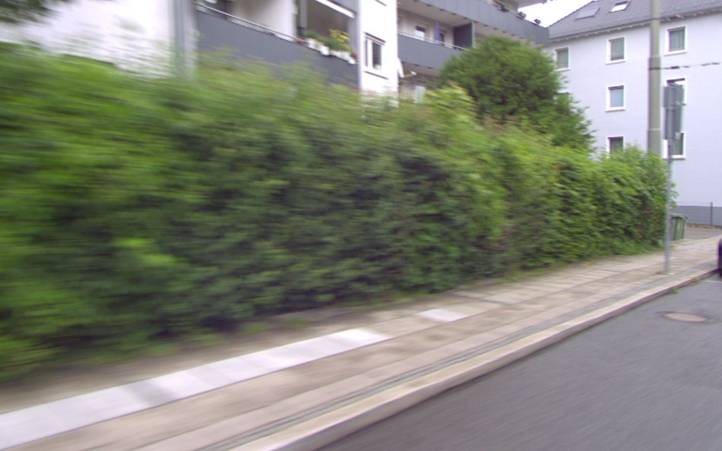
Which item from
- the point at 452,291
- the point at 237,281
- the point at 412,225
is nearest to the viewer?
the point at 237,281

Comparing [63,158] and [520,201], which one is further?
[520,201]

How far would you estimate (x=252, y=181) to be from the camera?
206 inches

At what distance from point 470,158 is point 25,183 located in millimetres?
5357

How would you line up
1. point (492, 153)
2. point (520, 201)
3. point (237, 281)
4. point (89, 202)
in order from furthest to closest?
1. point (520, 201)
2. point (492, 153)
3. point (237, 281)
4. point (89, 202)

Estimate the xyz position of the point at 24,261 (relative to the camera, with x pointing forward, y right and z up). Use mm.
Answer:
(3780, -2441, -252)

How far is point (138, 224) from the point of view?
14.6 feet

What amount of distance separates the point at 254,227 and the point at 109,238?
144 cm

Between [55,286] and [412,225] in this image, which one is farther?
[412,225]

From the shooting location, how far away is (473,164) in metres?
7.79

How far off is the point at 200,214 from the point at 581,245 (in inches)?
419

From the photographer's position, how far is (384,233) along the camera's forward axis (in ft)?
22.2

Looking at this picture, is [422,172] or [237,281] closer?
[237,281]

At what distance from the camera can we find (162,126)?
15.2 ft

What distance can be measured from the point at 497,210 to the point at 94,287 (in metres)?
6.10

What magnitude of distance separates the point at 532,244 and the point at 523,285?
163cm

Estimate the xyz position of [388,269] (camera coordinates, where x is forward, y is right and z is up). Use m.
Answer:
(7.31, 0.37, -0.57)

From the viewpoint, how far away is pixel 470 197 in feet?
26.8

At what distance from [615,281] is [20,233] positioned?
30.0ft

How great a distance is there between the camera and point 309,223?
20.0 feet

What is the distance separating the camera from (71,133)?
4.04m

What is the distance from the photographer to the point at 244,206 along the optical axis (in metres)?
5.12

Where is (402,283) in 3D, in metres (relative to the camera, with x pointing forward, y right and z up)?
(7.70, 0.59, -0.79)
